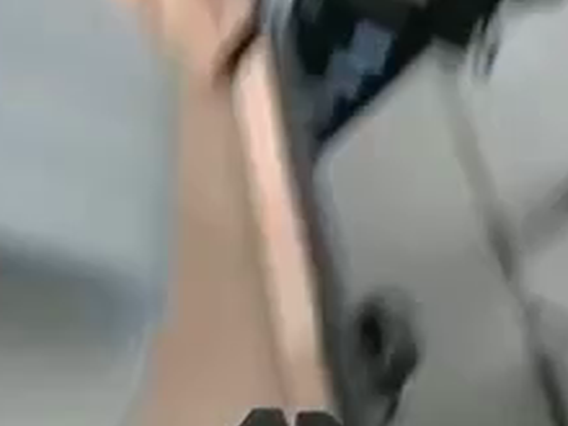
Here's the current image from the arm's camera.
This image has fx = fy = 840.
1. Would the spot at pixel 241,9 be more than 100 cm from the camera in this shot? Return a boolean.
false
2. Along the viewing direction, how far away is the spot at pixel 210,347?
~49 cm
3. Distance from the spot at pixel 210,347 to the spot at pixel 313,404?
~8 cm
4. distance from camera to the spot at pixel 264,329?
~53 cm
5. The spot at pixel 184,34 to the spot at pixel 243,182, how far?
~14 cm
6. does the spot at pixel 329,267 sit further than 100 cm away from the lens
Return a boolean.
false
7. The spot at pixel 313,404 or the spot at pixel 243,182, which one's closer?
the spot at pixel 313,404
